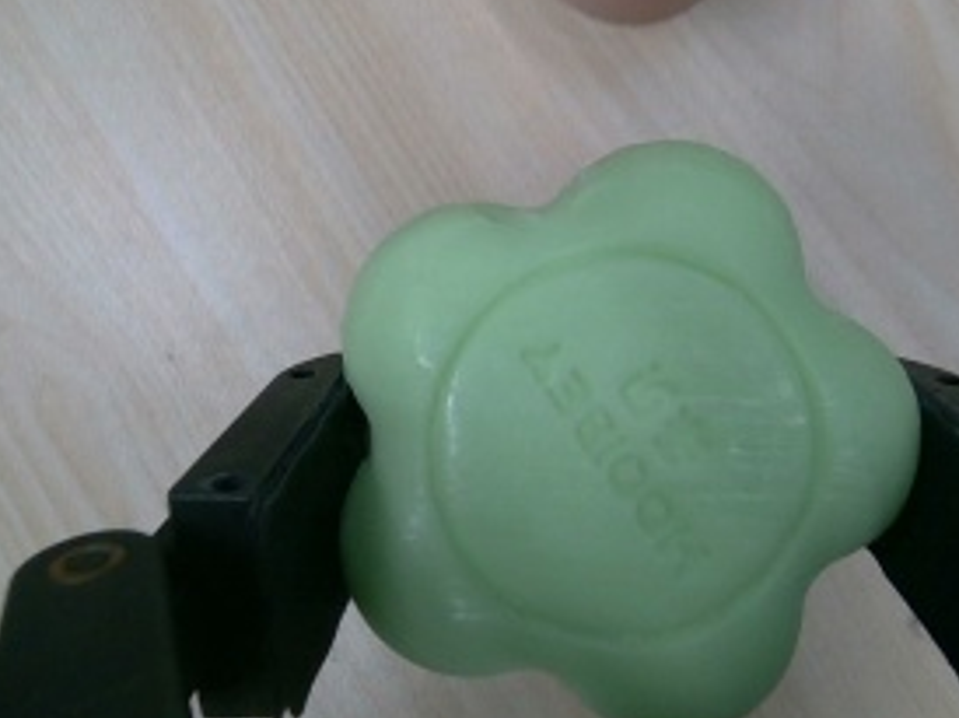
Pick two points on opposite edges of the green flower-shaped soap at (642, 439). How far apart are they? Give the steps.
Actual span ≈ 5.6 cm
Edge pixels: (372, 439), (915, 439)
Span in pixels = 915 − 372 = 543 px
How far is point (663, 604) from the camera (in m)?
0.072
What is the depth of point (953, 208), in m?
0.154
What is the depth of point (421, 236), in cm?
7.6
